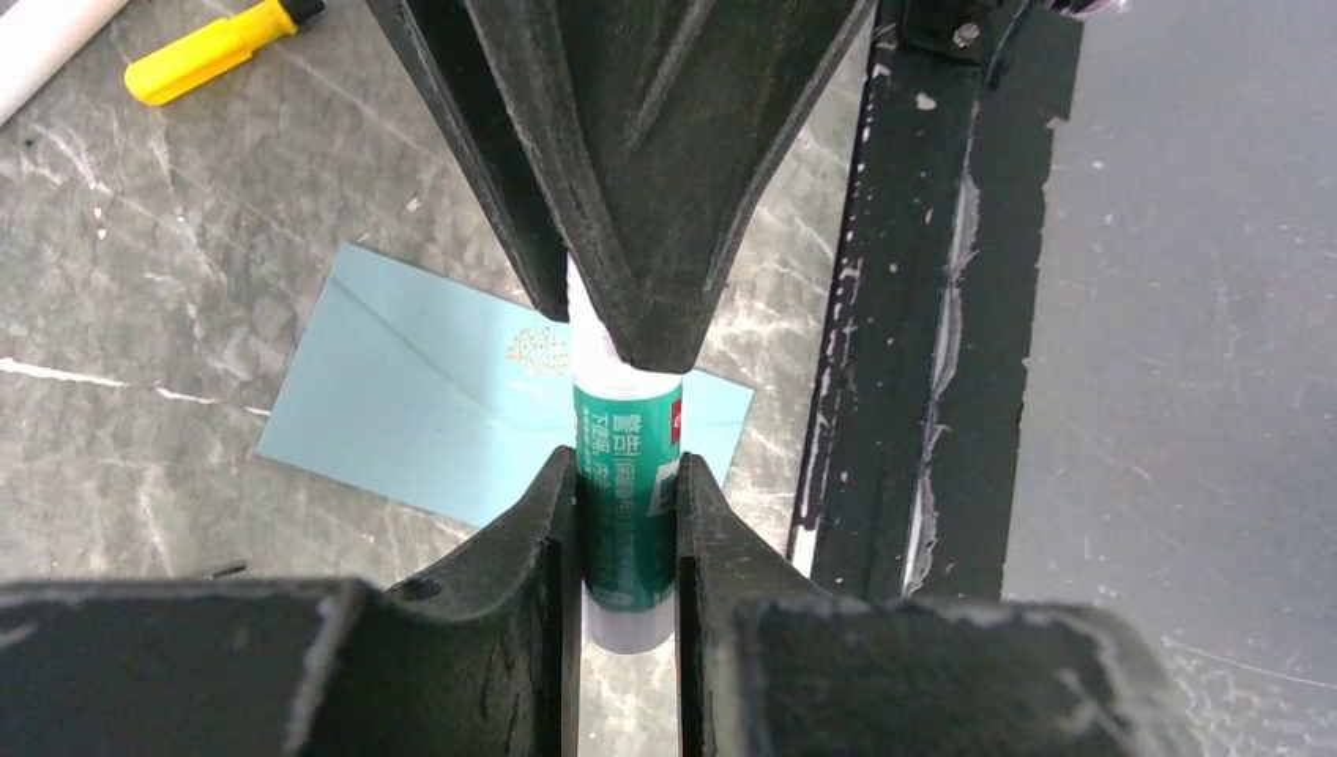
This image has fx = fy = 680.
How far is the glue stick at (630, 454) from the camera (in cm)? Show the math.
Physical size ~ 1.8 cm
Edge pixels: (578, 457), (680, 453)
Apparent size = sqrt((680 - 578)**2 + (457 - 453)**2) = 102 px
Distance from the camera = focal length * physical size / apparent size = 680 * 1.8 / 102 = 12.0 cm
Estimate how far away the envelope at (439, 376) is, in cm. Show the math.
Physical size ~ 10.9 cm
Edge pixels: (396, 498), (471, 289)
Apparent size = sqrt((471 - 396)**2 + (498 - 289)**2) = 222 px
Distance from the camera = focal length * physical size / apparent size = 680 * 10.9 / 222 = 33.4 cm
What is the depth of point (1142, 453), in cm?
38.5
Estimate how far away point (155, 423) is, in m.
0.32
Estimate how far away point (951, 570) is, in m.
0.36
